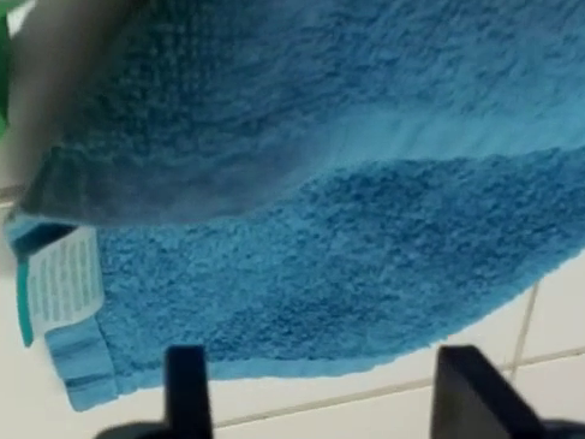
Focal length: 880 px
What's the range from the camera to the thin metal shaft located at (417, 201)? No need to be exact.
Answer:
not visible
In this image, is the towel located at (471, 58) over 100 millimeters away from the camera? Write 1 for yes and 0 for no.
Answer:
1
